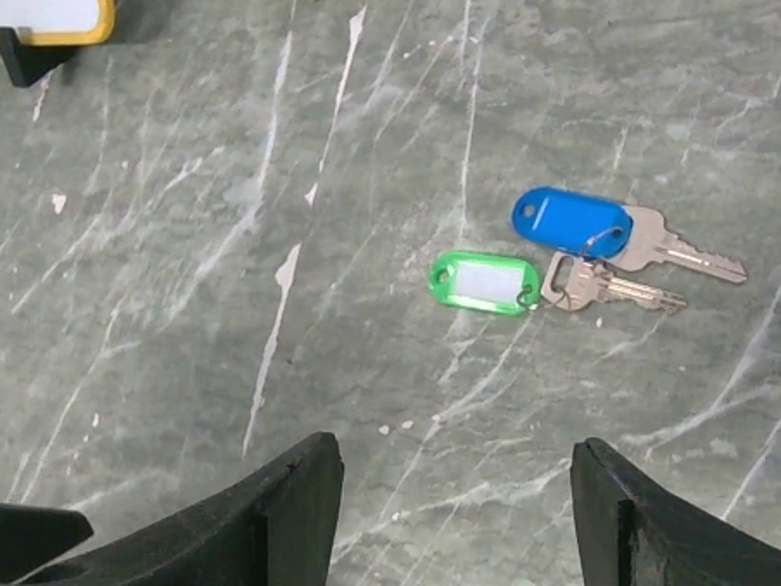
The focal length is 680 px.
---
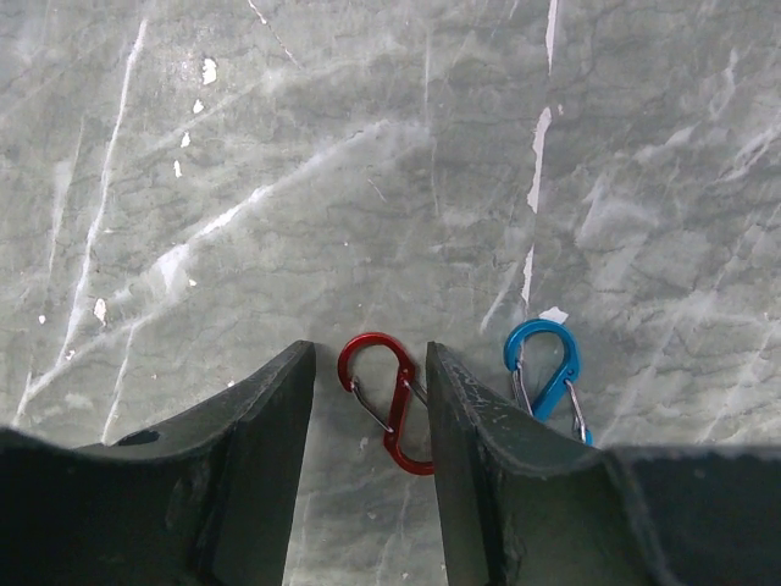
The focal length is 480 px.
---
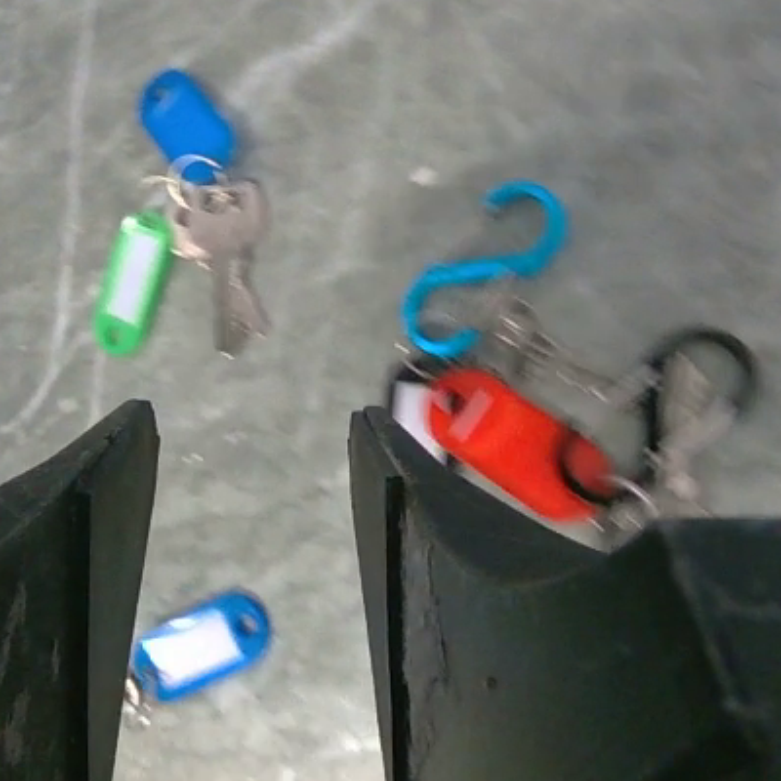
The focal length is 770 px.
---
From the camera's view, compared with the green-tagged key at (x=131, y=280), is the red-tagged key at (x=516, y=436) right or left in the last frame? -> Right
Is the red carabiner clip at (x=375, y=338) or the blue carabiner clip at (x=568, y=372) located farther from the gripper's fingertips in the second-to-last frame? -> The blue carabiner clip
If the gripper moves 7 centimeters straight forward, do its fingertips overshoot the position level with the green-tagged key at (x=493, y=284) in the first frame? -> No
